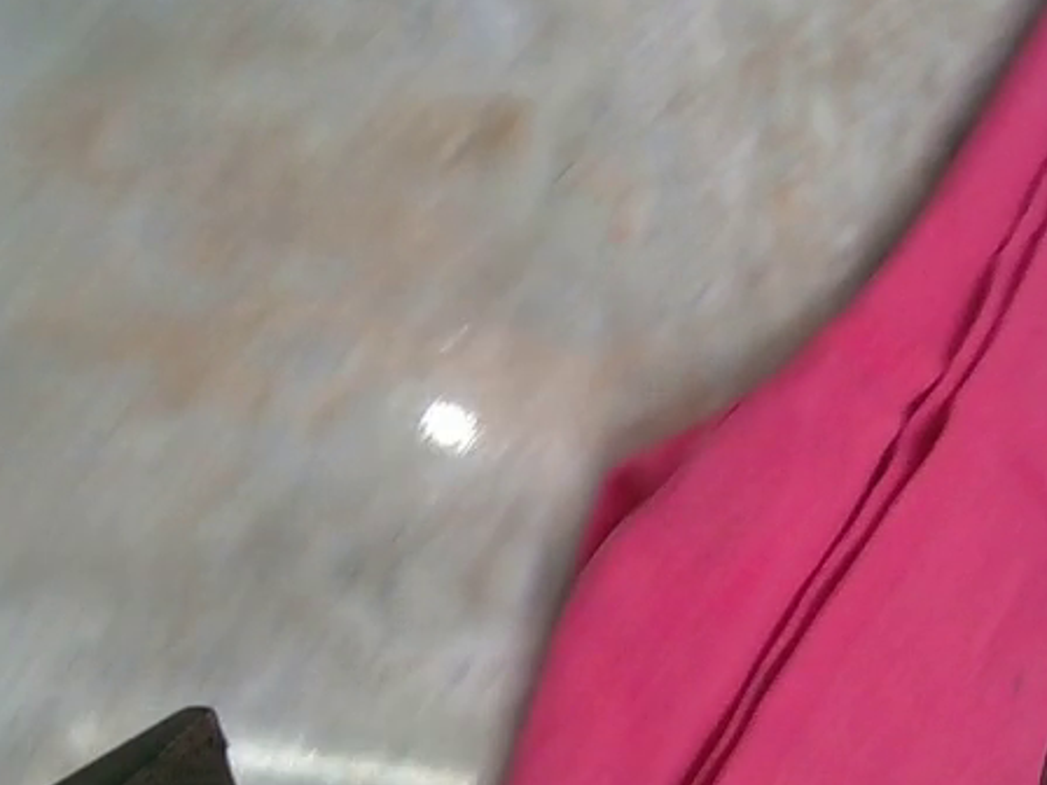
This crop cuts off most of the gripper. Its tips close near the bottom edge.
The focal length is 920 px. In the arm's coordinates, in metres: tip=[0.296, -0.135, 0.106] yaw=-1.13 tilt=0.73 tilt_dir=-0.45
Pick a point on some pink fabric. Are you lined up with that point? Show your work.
Pink fabric: pixel (1043, 477)
Where the gripper would land if it went straight down: (350, 596)
Error right in the picture: about 0.204 m
Error up in the picture: about 0.013 m
Picture right, in the arm's axes = (cos(yaw), sin(yaw)) = (cos(-1.13), sin(-1.13)) = (0.427, -0.904)
Picture up, in the arm's axes = (-sin(yaw), cos(yaw)) = (0.904, 0.427)
Move = error right * picture right + error up * picture up = 0.204 * (0.427, -0.904) + 0.013 * (0.904, 0.427) = (0.099, -0.179) m
New position = tip + move = (0.296, -0.135) + (0.099, -0.179) = (0.395, -0.314) m
Distance to move = sqrt(0.099^2 + (-0.179)^2) = 0.205 m
Lined up (within 0.02 m)? 0.205 >= 0.02, so no
